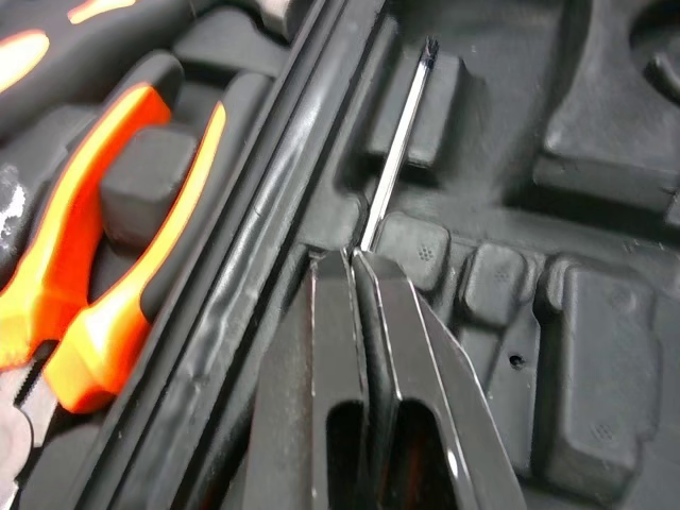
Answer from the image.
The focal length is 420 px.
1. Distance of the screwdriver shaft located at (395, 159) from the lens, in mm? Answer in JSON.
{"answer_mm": 120}
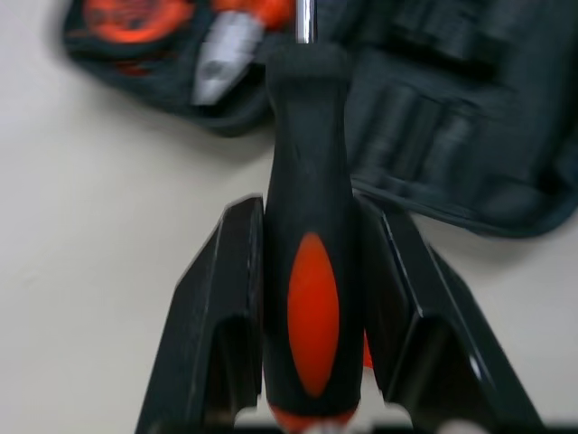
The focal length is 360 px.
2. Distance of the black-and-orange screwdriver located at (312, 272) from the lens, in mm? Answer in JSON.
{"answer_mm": 71}
